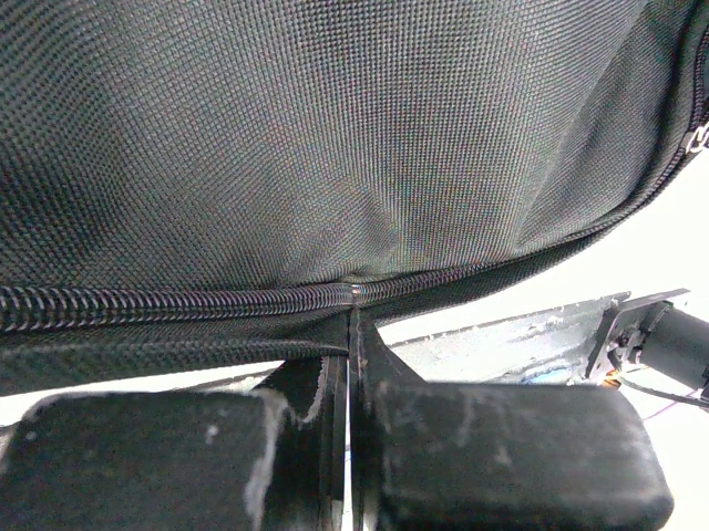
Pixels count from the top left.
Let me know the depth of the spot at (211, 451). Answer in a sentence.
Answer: The distance from the camera to the spot at (211, 451) is 1.2 in.
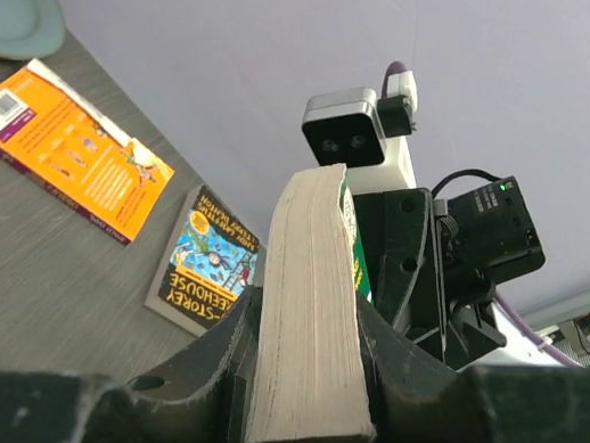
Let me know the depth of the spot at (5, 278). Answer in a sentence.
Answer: The distance from the camera to the spot at (5, 278) is 15.5 in.
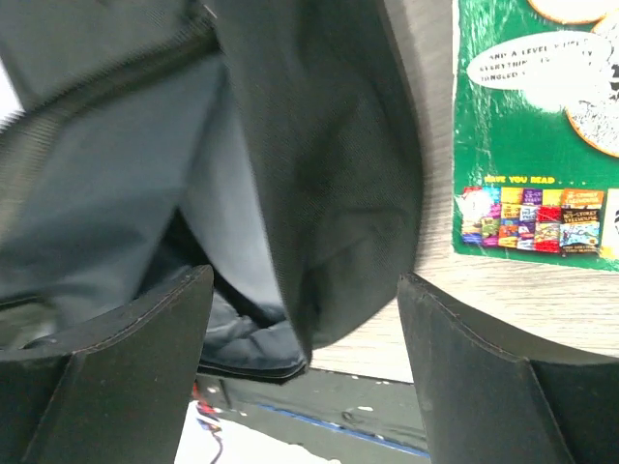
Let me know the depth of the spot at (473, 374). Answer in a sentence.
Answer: The distance from the camera to the spot at (473, 374) is 3.2 in.
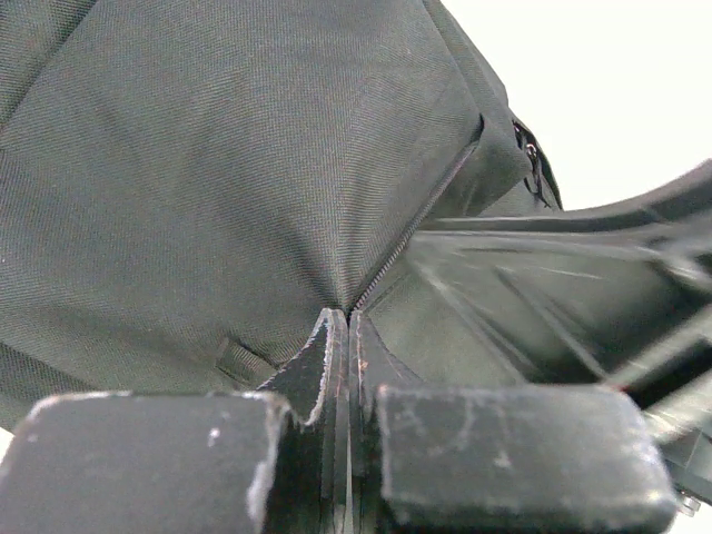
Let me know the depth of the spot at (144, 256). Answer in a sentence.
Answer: The distance from the camera to the spot at (144, 256) is 6.4 in.
